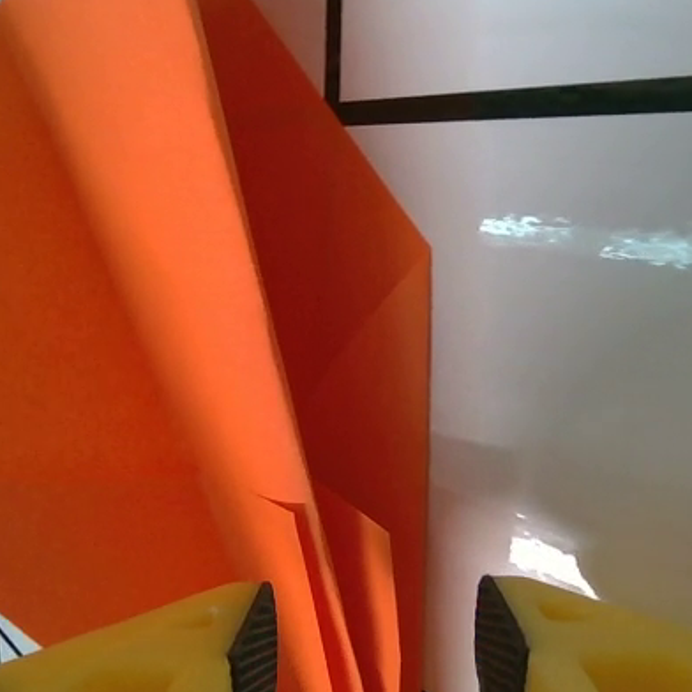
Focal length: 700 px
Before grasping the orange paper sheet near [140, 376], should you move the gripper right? no
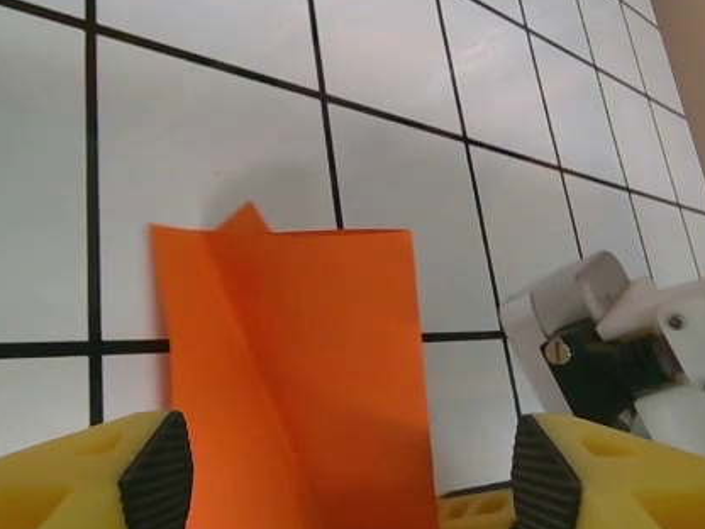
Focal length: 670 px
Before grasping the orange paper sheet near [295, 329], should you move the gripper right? no
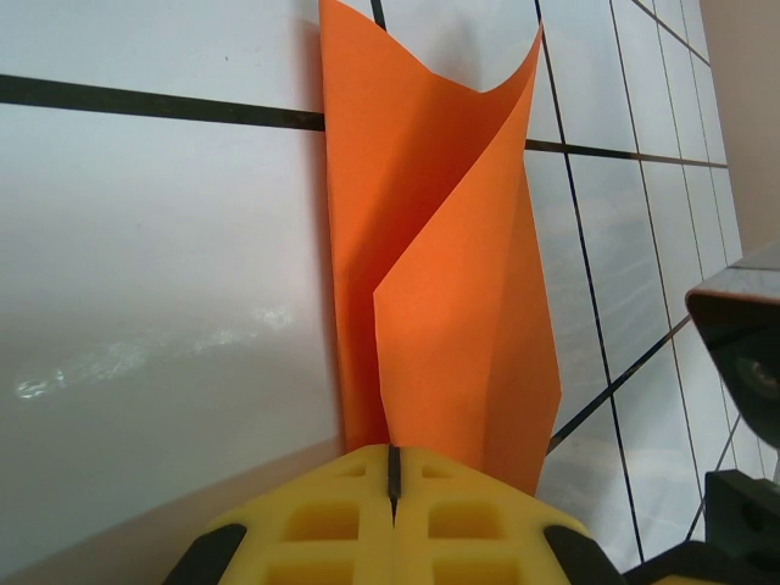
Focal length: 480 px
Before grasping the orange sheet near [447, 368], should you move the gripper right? yes
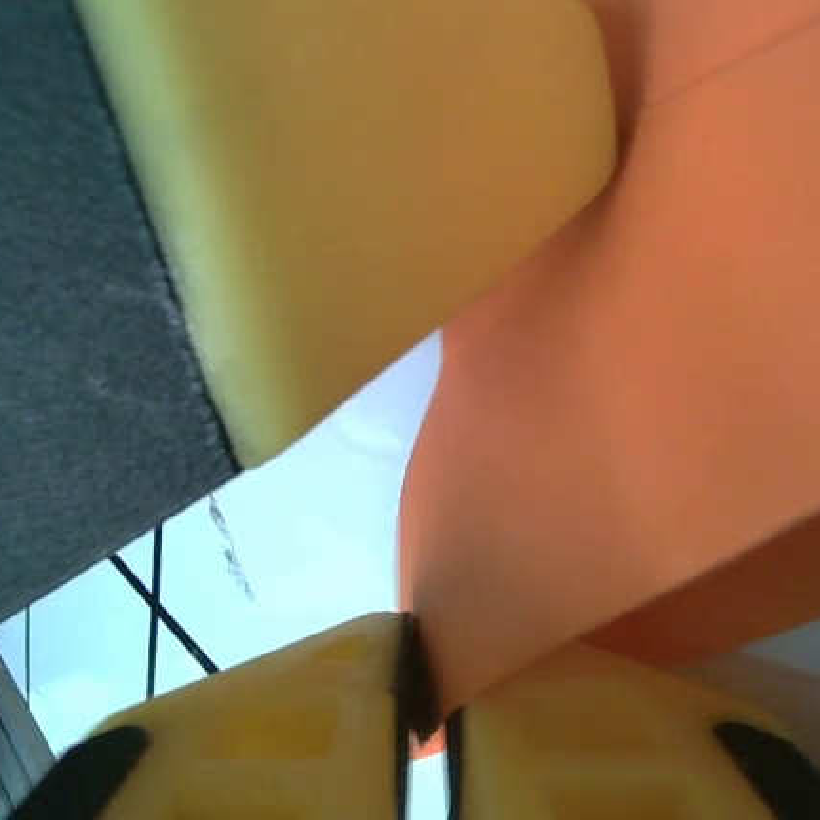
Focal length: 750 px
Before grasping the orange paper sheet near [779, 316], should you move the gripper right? yes
